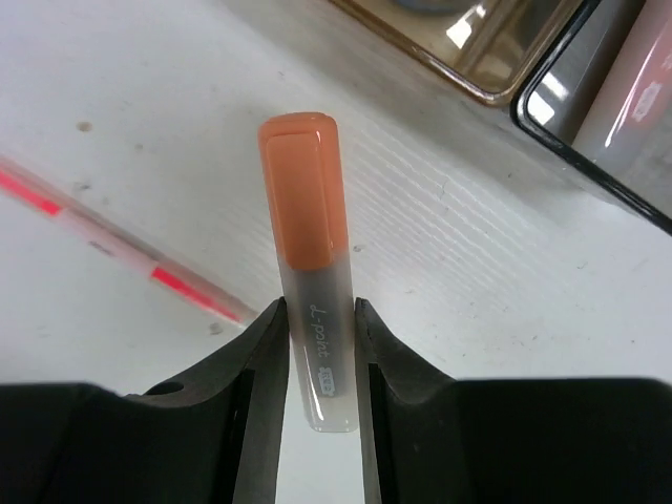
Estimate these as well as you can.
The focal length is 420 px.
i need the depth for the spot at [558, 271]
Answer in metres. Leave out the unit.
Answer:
0.186
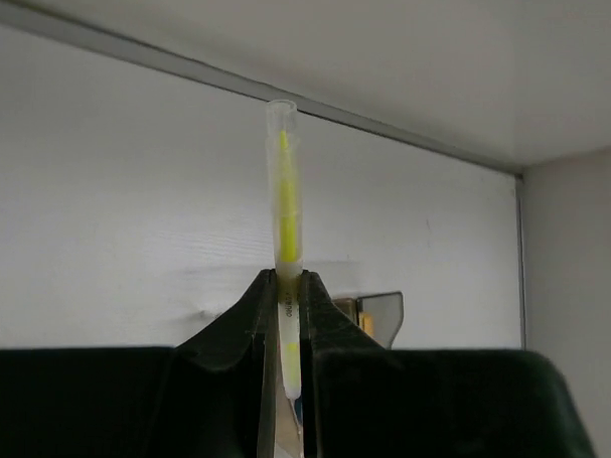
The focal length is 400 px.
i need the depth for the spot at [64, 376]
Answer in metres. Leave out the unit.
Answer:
0.032
